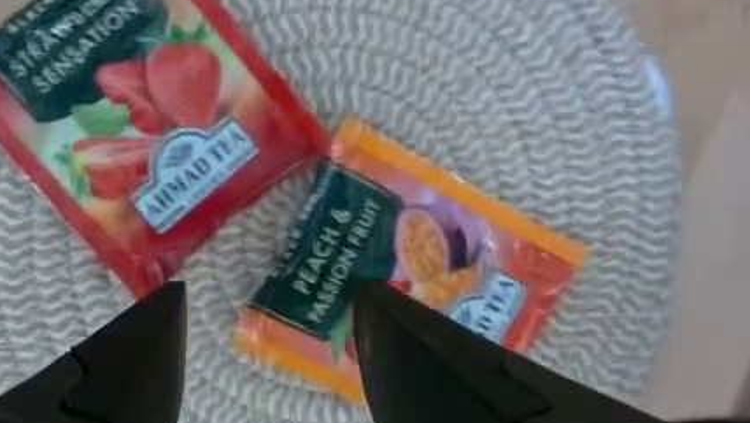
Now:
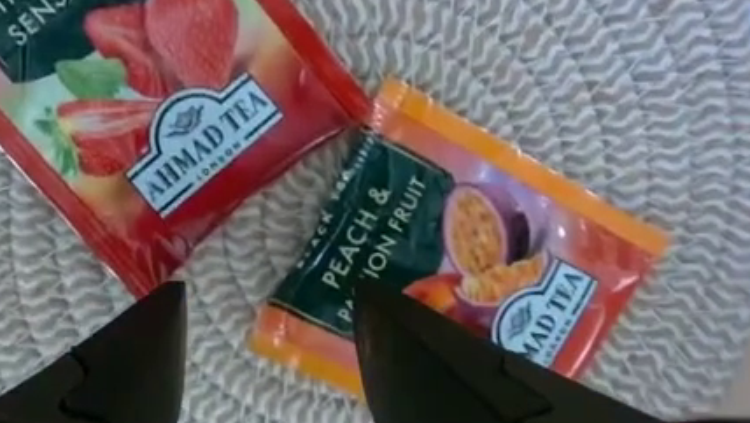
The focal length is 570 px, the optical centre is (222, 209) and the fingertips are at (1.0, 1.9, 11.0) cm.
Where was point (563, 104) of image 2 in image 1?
[495, 139]
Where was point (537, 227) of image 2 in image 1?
[473, 242]
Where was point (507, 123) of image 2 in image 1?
[448, 155]
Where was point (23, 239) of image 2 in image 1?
[43, 253]
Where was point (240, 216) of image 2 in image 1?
[224, 234]
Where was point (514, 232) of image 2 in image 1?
[454, 246]
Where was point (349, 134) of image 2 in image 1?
[315, 164]
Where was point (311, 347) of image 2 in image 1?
[286, 345]
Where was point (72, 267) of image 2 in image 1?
[84, 277]
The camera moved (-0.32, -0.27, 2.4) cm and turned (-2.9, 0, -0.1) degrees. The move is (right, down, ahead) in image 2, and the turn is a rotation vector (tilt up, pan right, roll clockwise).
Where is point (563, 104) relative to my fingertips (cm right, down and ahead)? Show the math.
In image 1: (495, 139)
Lens distortion: small
Without the rotation = (495, 139) rotated by (2.9, 0, 0.1) degrees = (497, 110)
Parallax in x = 497 - 563 = -66 px
Pixels from centre = 497 - 222 = 275 px
Depth = (focal length * move right - pixels from centre * move ahead) / parallax = (570 * (-0.32) - 275 * 2.4) / (-66) = (-182.4 - 660) / (-66) = -842.4 / (-66) = 12.8 cm
Right of the camera = (x - centre x) * depth / focal length = (563 - 222) * 12.8 / 570 = 7.7 cm
Down from the camera = (y - centre y) * depth / focal length = (104 - 209) * 12.8 / 570 = -2.4 cm
Offset = (right, down, depth) - fingertips = (7.7, -2.4, 12.8) - (1.0, 1.9, 11.0) = (6.7, -4.3, 1.8) cm
Between the fingers? no
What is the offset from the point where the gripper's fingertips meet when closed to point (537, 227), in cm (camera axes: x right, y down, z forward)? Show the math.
In image 1: (473, 242)
Lens distortion: small
Without the rotation = (473, 242) rotated by (2.9, 0, 0.1) degrees = (473, 214)
Parallax in x = 473 - 537 = -64 px
Pixels from centre = 473 - 222 = 251 px
Depth = (focal length * move right - pixels from centre * move ahead) / parallax = (570 * (-0.32) - 251 * 2.4) / (-64) = (-182.4 - 602.4) / (-64) = -784.8 / (-64) = 12.3 cm
Right of the camera = (x - centre x) * depth / focal length = (537 - 222) * 12.3 / 570 = 6.8 cm
Down from the camera = (y - centre y) * depth / focal length = (227 - 209) * 12.3 / 570 = 0.4 cm
Offset = (right, down, depth) - fingertips = (6.8, 0.4, 12.3) - (1.0, 1.9, 11.0) = (5.8, -1.5, 1.3) cm
Between the fingers? no
